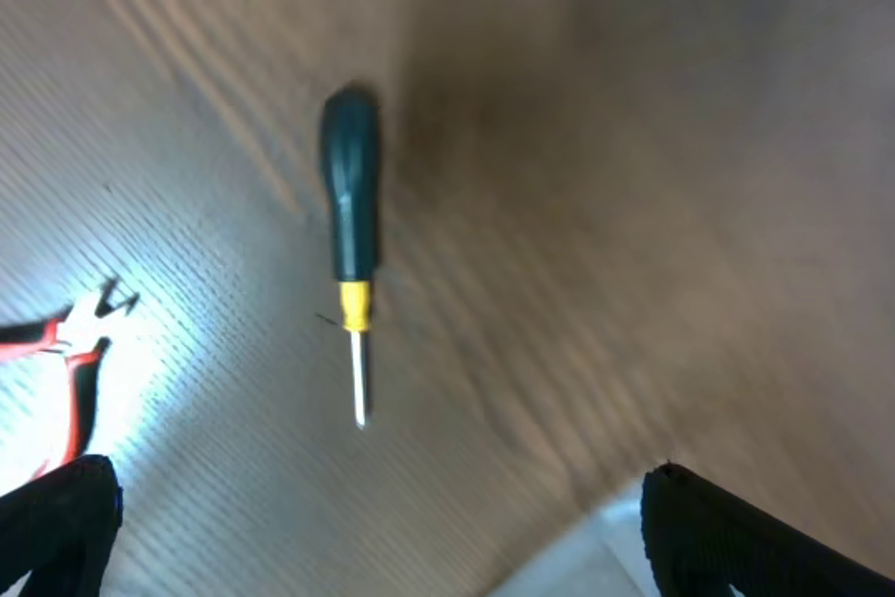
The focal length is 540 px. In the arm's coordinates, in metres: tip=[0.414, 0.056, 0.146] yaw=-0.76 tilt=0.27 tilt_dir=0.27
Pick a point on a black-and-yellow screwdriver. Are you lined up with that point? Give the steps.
Black-and-yellow screwdriver: pixel (350, 133)
Going straight down, the gripper lands at: (331, 294)
Offset right in the picture: about 0.007 m
Offset up in the picture: about 0.071 m
Picture right, in the arm's axes = (cos(yaw), sin(yaw)) = (cos(-0.76), sin(-0.76)) = (0.725, -0.689)
Picture up, in the arm's axes = (-sin(yaw), cos(yaw)) = (0.689, 0.725)
Move = offset right * picture right + offset up * picture up = 0.007 * (0.725, -0.689) + 0.071 * (0.689, 0.725) = (0.054, 0.047) m
Target = tip + move = (0.414, 0.056) + (0.054, 0.047) = (0.468, 0.103) m
Length of the move = sqrt(0.054^2 + 0.047^2) = 0.072 m
Lined up (within 0.02 m)? 0.072 >= 0.02, so no
